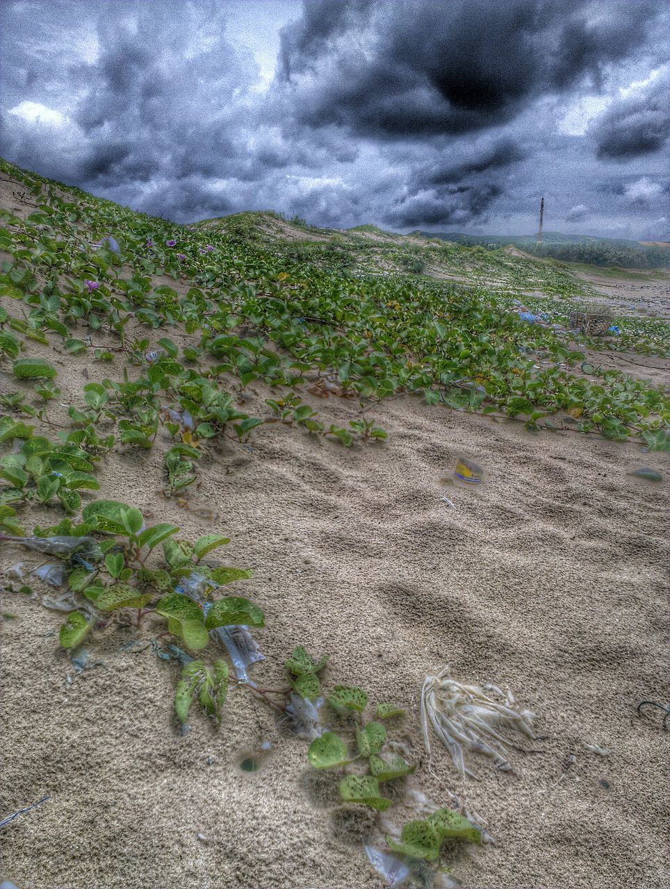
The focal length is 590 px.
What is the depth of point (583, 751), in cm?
76.1
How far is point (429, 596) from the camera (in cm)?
95.5
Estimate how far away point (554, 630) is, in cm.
93.7
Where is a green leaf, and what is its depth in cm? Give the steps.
Location: (112, 517)
Edges: (83, 512), (142, 521)
Size in pixels = √((142 - 83)² + (521 - 512)²) = 60 px
Physical size ≈ 8.7 cm
Depth = focal length × physical size / size in pixels = 590 × 8.7 / 60 = 85.5 cm
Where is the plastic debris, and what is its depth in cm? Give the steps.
Location: (468, 720)
Edges: (421, 694), (534, 737)
Size in pixels = √((534 - 421)² + (737 - 694)²) = 121 px
Physical size ≈ 15.9 cm
Depth = focal length × physical size / size in pixels = 590 × 15.9 / 121 = 77.5 cm
